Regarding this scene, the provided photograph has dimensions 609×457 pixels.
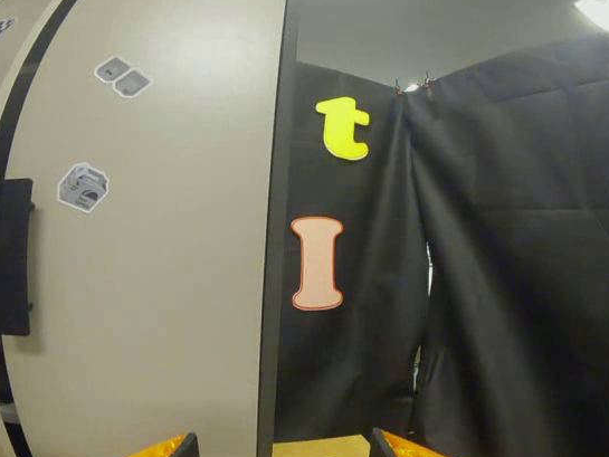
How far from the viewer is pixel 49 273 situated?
0.769 feet

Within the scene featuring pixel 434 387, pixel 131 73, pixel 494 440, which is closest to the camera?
pixel 131 73

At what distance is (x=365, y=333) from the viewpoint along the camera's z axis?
1.149 metres

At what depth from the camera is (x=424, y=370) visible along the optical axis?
3.392ft

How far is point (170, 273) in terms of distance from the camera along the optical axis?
28.1 cm

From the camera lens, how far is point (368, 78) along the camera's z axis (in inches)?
52.40

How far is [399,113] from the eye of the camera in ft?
4.486

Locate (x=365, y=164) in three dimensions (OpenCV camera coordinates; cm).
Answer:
(22.1, -26.5, 126.1)

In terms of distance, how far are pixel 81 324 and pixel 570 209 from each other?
93.3 centimetres

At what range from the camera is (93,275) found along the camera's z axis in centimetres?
25.2

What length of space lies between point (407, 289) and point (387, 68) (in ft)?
3.444

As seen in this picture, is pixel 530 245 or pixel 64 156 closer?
pixel 64 156

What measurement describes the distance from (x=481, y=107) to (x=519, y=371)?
0.886m

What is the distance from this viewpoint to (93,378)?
0.798ft

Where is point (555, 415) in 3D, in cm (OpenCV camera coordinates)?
(61.2, 45.3, 57.3)

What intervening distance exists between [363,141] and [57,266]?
1184 millimetres

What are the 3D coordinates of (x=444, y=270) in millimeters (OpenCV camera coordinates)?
(441, 137, 1056)

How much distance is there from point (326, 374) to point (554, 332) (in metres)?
0.730

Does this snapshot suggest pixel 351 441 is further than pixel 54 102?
Yes

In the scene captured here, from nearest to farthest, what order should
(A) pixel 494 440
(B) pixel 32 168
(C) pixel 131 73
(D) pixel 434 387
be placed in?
(B) pixel 32 168
(C) pixel 131 73
(A) pixel 494 440
(D) pixel 434 387

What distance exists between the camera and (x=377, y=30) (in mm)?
1380

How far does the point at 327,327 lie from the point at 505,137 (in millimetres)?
869

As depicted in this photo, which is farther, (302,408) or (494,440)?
(302,408)
